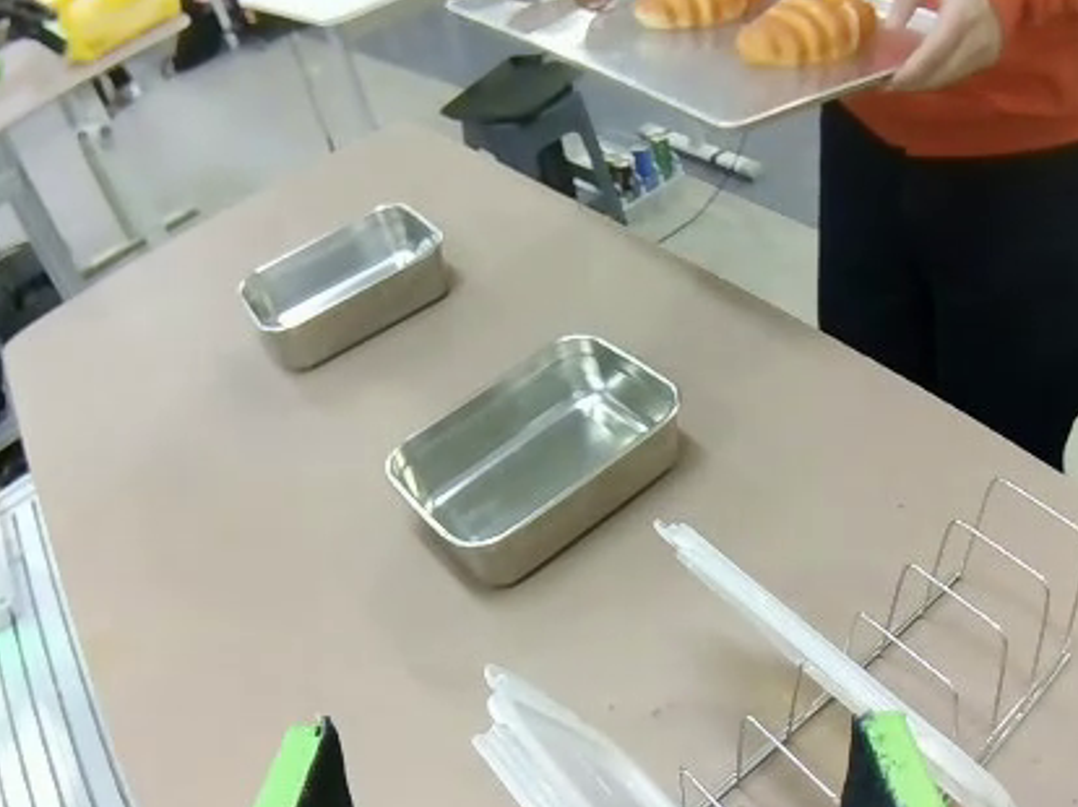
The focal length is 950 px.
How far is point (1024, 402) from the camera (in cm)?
78.4
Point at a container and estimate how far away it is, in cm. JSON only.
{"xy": [545, 451], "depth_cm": 67.2}
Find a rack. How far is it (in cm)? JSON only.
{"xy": [975, 678], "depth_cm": 43.8}
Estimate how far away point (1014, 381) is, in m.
0.777
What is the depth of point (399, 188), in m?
1.068
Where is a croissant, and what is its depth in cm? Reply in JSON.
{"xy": [818, 27], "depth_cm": 50.6}
